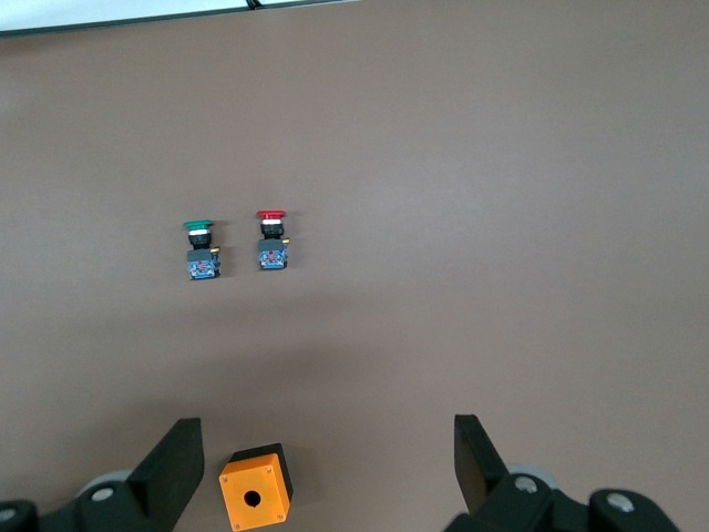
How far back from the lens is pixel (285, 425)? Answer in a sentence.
Pixel (285, 425) lies at roughly 61.0 cm from the camera.
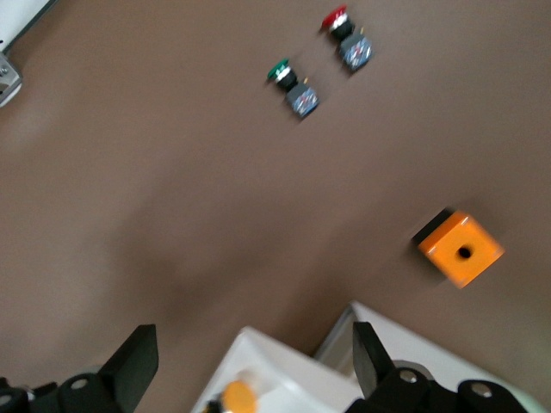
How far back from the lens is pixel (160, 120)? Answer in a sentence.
Pixel (160, 120) lies at roughly 50.6 cm from the camera.
